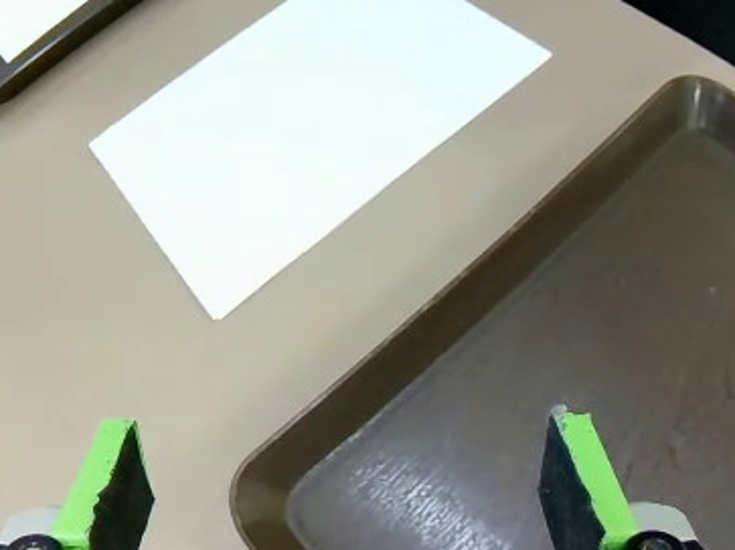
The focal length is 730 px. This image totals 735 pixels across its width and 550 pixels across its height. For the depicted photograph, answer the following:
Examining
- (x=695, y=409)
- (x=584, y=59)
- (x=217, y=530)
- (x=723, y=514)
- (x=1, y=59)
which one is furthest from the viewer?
(x=1, y=59)

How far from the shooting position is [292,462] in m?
0.380

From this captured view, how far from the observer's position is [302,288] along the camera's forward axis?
449 millimetres

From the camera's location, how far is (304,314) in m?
0.441

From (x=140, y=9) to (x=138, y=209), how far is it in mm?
237

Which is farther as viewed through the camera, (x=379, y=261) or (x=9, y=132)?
(x=9, y=132)

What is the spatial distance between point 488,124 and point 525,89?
0.039 m

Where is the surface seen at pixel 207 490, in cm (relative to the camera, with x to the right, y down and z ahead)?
(-9.0, 12.4, 39.8)

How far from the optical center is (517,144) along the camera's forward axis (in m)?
0.466

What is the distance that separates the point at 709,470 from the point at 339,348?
8.60 inches

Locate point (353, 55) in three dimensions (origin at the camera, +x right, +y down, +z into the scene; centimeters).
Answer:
(-1.0, -16.6, 53.6)

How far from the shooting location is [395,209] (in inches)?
18.23

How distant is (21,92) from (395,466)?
484 mm

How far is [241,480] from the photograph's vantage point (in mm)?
368

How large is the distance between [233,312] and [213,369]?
3.9 centimetres

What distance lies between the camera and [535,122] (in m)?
0.473

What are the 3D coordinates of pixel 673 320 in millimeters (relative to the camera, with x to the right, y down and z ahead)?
(170, 28, 384)

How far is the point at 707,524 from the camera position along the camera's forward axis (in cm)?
32.8

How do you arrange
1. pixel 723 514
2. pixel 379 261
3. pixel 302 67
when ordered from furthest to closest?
pixel 302 67, pixel 379 261, pixel 723 514

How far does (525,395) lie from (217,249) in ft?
0.727

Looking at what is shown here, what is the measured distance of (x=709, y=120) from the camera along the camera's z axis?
428 millimetres

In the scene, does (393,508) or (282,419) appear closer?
(393,508)
